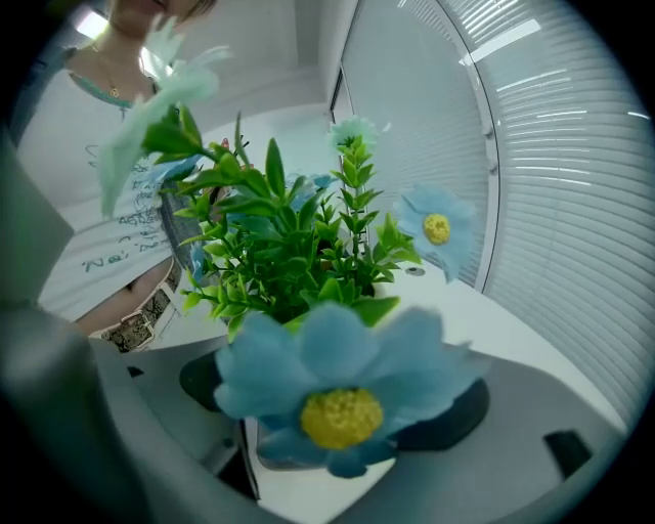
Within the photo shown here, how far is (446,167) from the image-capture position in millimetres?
421

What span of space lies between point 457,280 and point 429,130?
56.8 cm

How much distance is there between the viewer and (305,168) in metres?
1.975

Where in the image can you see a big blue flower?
[338, 394]

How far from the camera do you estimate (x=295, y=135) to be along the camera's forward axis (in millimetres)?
1792

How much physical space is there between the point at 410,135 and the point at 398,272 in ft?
2.048

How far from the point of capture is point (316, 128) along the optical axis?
5.794 feet

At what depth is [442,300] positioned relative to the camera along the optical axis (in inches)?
13.10

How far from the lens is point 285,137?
1794 millimetres

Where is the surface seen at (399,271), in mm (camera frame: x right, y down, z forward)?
(253, 37, 511)

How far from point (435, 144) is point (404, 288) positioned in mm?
549

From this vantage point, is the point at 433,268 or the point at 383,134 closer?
the point at 433,268

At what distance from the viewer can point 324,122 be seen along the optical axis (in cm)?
173.4

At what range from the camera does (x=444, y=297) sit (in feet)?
1.116

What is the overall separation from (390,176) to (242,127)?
2360 millimetres

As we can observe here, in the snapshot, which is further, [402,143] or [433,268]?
[402,143]

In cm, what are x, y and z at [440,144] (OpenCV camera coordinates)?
(41.1, -42.3, 40.7)
